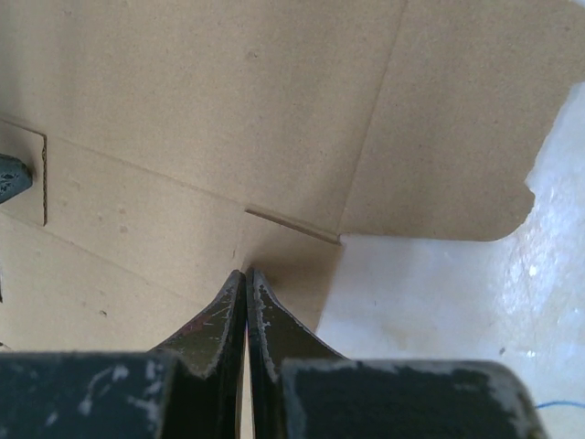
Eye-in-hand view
- depth from camera for point 16,356
In millimeters, please. Leave out the unit.
= 32
- depth from camera for point 263,264
In millimeters, please. Leave out the unit.
= 150
- depth from camera for point 354,59
In millimeters, please. Leave out the unit.
= 119
- depth from camera for point 295,171
In millimeters, please. Leave out the unit.
= 135
- depth from camera for point 123,187
In millimeters, please. Leave out the unit.
= 162
